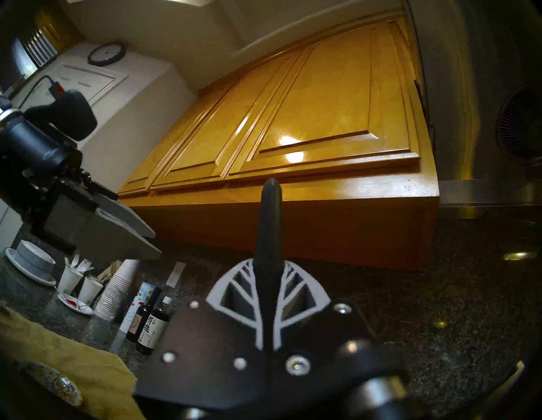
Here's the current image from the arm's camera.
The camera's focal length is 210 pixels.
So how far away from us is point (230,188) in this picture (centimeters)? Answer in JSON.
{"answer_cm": 50.9}
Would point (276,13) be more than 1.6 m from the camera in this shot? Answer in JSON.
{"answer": false}
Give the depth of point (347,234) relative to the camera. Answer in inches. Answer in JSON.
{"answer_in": 16.2}
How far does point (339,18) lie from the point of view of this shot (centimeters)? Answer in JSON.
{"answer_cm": 85.5}
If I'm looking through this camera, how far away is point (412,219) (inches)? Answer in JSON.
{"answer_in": 12.0}
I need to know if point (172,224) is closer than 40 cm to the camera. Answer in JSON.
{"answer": false}
